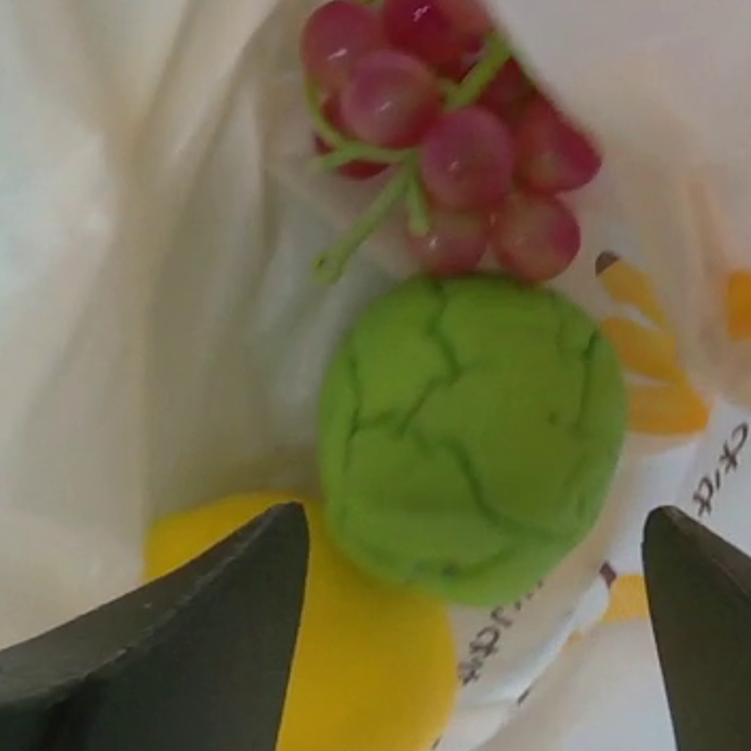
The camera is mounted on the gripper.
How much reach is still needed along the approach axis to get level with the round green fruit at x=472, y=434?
~0.023 meters

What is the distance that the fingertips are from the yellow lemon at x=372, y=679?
~0.070 meters

